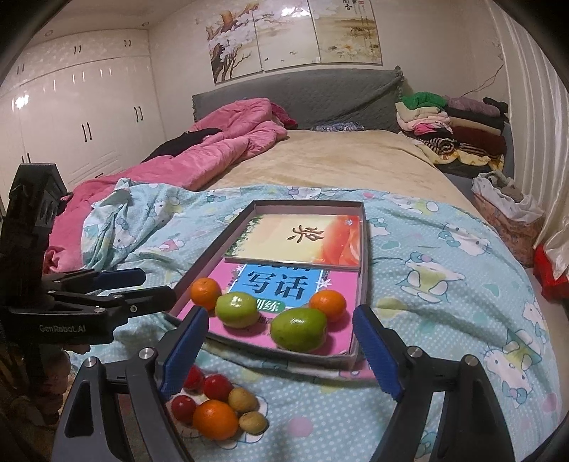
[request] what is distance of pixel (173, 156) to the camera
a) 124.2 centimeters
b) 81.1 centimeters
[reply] a
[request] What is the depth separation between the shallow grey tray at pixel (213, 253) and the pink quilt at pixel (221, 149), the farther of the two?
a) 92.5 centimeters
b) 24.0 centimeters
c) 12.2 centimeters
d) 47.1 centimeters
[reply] d
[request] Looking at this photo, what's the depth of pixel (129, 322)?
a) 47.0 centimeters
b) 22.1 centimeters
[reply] b
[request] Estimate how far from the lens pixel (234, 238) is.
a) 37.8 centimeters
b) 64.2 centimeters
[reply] a
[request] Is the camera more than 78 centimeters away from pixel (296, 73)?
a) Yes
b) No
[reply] a
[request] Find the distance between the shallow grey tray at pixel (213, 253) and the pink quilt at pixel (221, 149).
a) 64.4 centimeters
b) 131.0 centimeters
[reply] a
